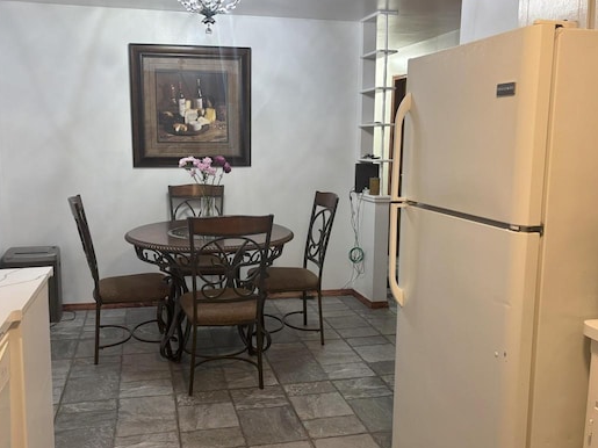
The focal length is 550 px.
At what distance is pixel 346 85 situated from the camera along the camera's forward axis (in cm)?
475

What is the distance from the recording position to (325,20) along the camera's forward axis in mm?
4588

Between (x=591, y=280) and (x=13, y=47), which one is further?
(x=13, y=47)

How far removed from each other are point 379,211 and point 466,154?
9.00ft

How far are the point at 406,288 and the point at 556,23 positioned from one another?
105cm

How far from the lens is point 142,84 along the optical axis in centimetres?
427

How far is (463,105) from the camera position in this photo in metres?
1.76

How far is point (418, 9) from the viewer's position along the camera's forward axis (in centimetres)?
426

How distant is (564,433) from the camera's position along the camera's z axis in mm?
1735

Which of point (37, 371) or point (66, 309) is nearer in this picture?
point (37, 371)

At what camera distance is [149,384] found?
3.14 m

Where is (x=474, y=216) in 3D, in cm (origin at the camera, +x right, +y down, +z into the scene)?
(54, -2, 174)

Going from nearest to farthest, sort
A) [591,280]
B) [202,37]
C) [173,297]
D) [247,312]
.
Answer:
[591,280], [247,312], [173,297], [202,37]

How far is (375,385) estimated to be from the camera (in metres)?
3.20

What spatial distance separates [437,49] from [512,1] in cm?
298

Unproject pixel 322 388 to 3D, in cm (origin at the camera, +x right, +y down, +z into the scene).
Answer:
(13, 93, 315)

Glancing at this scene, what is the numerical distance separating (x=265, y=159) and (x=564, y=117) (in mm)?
3260

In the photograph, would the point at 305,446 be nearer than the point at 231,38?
Yes

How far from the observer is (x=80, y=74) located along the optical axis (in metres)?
4.16

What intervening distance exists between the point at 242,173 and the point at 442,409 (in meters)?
3.01

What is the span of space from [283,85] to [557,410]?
3479 millimetres

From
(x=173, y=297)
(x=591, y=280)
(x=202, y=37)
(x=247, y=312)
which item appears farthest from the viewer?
(x=202, y=37)

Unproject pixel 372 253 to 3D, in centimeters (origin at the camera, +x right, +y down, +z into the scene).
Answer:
(60, 24, 460)
